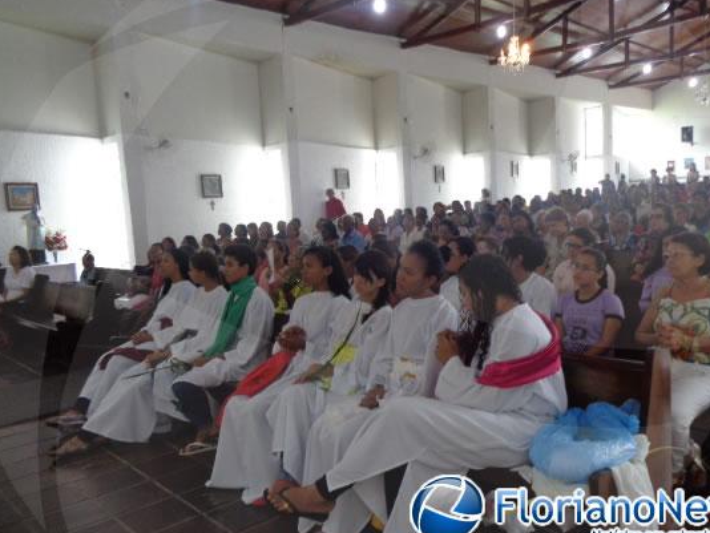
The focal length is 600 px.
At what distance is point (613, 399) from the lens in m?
2.06

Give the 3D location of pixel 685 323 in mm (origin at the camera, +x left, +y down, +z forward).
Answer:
(-1396, 241, 2515)

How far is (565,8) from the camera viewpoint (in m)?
12.2

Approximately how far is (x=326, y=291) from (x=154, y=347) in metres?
1.34

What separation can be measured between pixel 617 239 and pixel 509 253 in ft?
8.70

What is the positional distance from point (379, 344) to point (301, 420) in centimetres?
48

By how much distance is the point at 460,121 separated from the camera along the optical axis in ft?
45.9

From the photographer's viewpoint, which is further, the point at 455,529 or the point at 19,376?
the point at 19,376

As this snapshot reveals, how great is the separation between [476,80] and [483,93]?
17.9 inches

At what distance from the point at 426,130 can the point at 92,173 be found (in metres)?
6.72

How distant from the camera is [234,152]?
1007cm

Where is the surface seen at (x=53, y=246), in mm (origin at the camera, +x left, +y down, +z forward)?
(4020, -266, 8164)

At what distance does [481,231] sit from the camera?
18.5ft

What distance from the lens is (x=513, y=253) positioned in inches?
120

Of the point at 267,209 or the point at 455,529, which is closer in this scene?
the point at 455,529

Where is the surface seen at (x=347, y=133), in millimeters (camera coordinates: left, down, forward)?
(137, -2541, 11547)

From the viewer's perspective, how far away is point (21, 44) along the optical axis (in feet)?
26.0

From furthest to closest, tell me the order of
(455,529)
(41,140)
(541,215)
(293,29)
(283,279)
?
(293,29), (41,140), (541,215), (283,279), (455,529)

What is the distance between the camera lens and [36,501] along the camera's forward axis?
2779 mm

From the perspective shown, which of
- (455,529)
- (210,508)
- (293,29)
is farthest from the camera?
(293,29)

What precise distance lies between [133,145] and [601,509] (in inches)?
319

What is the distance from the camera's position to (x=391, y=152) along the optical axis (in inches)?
476

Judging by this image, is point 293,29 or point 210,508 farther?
point 293,29
